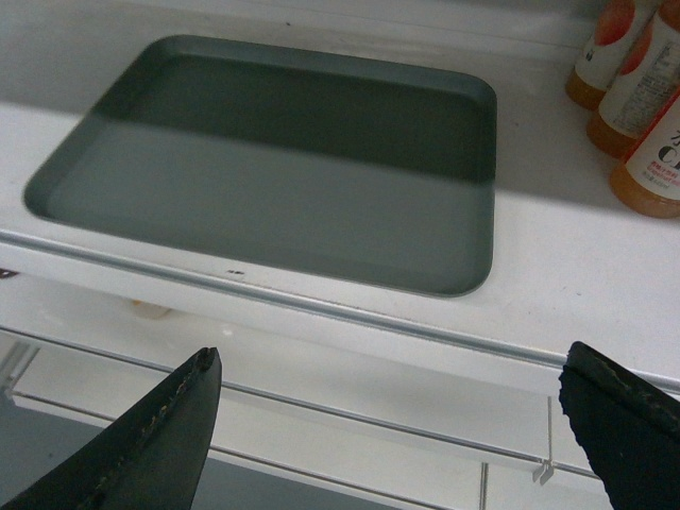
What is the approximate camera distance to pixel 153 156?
13.80 inches

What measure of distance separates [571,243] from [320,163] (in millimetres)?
199

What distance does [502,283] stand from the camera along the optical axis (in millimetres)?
286

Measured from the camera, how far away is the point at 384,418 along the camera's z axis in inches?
20.76

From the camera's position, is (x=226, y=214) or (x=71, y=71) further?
(x=71, y=71)

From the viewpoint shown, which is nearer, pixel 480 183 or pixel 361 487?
pixel 480 183

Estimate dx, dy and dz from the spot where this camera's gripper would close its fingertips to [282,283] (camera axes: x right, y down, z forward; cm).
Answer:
(-5.3, -0.9, 18.1)

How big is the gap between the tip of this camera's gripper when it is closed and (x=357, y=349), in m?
0.187

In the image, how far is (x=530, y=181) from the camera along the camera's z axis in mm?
338

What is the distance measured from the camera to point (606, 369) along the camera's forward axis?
88 mm

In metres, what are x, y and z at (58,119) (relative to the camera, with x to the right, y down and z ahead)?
(-0.256, -0.127, 0.376)

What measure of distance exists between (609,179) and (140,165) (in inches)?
14.83

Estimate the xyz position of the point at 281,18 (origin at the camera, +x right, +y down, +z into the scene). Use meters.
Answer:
(-0.073, -0.267, 0.465)

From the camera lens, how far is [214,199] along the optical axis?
12.71 inches

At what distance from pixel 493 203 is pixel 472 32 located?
9.23 inches

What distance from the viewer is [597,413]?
3.37 inches

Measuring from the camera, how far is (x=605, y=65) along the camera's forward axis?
363 millimetres

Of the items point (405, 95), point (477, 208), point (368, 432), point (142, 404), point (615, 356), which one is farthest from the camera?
point (368, 432)

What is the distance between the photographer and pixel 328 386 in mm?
540

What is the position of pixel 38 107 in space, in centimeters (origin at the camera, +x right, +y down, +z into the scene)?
(-28.0, -14.0, 38.5)

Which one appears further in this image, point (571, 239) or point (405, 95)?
point (405, 95)

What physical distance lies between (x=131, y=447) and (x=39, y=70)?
490mm

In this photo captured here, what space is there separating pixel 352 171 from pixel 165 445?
28.7 centimetres

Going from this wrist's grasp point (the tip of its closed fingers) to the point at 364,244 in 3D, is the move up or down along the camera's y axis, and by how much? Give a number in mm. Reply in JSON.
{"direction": "up", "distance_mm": 35}

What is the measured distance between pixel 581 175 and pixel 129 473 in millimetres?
370

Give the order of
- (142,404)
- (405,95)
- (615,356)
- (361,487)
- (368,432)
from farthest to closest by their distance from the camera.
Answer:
(361,487) → (368,432) → (405,95) → (615,356) → (142,404)

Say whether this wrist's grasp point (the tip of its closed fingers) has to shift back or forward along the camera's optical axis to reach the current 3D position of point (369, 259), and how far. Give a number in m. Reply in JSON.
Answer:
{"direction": "forward", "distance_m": 0.190}
